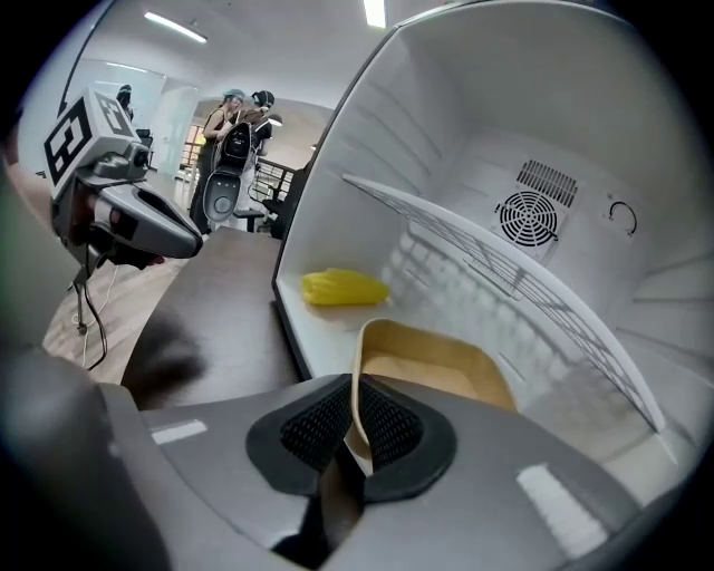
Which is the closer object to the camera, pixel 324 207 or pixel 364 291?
pixel 324 207

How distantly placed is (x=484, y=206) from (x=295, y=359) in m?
0.360

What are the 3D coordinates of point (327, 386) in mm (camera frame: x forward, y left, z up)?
(90, 18, -59)

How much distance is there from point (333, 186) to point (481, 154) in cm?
26.4

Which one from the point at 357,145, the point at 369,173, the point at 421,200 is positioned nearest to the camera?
the point at 421,200

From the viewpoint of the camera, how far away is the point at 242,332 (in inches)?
7.86

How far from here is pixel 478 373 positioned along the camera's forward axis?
15.3 centimetres

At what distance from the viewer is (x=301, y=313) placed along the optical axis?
0.690ft

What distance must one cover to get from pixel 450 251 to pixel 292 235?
0.249 metres

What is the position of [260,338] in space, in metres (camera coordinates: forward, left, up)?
(0.208, 0.133, -0.071)

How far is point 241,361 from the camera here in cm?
16.8

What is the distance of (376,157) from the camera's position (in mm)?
197

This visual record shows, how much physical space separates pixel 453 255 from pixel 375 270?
151 millimetres

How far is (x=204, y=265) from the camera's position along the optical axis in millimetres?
258

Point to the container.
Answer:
(446, 375)

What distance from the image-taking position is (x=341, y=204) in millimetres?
221

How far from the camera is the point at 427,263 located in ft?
0.948

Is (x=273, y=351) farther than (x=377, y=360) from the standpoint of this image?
Yes
